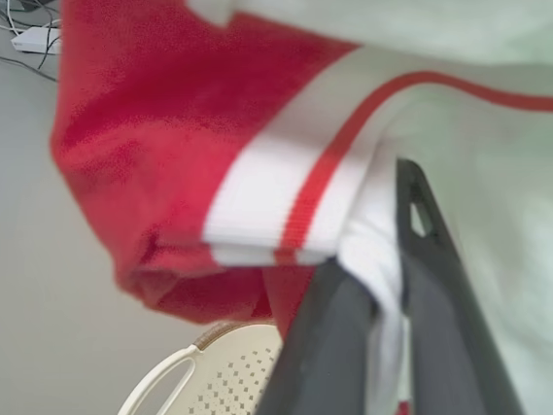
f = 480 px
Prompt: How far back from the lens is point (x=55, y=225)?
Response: About 0.907m.

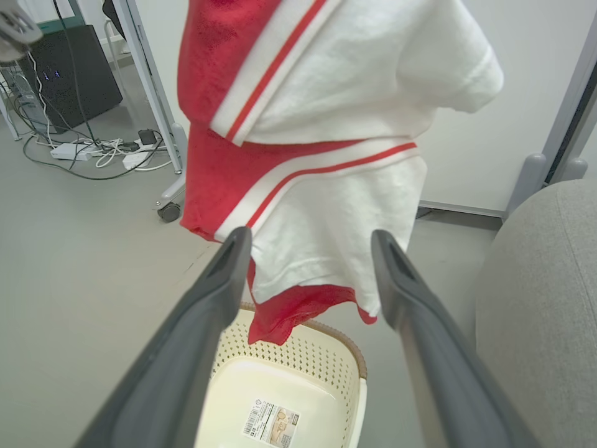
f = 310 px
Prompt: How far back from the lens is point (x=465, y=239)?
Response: About 0.767m.

